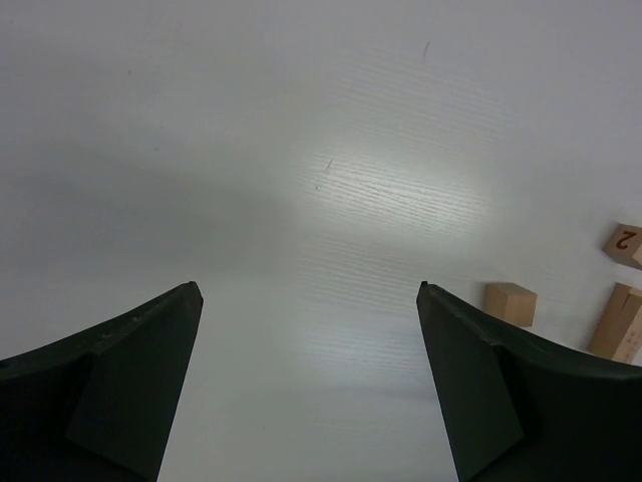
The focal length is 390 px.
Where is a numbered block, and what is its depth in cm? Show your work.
Pixel: (623, 246)
Opposite edges: (622, 225), (622, 263)
Apparent size = 263 − 225 = 38 px
Physical size ≈ 3.5 cm
Depth = focal length × physical size / apparent size = 390 × 3.5 / 38 = 35.9 cm
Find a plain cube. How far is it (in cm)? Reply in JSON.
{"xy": [509, 301], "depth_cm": 32.6}
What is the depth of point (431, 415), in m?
0.37
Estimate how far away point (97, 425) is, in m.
0.08
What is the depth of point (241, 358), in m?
0.32
